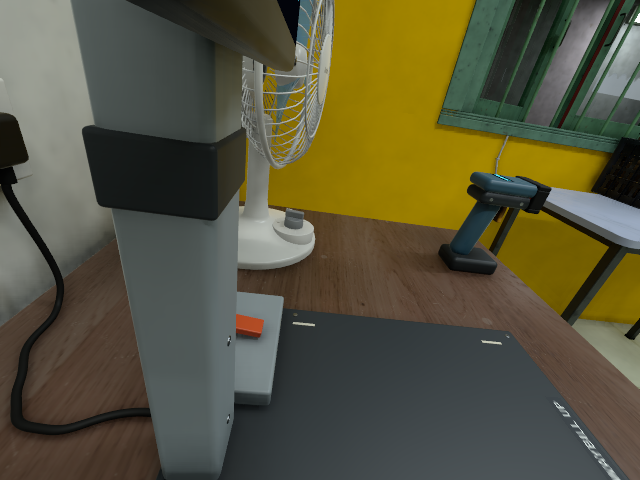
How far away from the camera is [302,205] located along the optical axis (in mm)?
1356

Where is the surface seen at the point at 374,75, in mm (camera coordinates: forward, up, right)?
(1114, 635, 210)

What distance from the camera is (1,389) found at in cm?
22.6

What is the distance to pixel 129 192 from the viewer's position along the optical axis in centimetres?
9.0

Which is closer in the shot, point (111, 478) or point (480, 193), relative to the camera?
point (111, 478)

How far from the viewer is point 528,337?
379 mm

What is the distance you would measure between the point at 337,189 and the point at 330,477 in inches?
47.15

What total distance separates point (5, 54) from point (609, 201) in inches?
68.44

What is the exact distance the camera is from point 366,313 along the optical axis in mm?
371

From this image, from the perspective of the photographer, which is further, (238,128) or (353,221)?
(353,221)

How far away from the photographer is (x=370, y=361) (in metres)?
0.285

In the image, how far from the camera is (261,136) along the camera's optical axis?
1.042 feet

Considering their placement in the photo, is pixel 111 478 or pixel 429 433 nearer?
pixel 111 478

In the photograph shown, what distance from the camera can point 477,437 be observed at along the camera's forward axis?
0.234m

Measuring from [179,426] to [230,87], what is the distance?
164mm

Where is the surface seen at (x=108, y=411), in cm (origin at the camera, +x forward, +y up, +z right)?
(22.4, -13.3, -16.4)

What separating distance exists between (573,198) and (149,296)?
4.829ft

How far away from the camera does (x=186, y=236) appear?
9.9cm

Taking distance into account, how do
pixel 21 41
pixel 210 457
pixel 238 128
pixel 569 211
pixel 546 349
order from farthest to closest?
pixel 569 211 > pixel 546 349 > pixel 21 41 > pixel 210 457 > pixel 238 128

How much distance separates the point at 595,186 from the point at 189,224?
1791mm

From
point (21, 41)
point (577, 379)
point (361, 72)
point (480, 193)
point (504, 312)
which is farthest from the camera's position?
point (361, 72)

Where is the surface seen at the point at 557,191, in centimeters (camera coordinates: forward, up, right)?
(120.0, 20.2, 98.8)
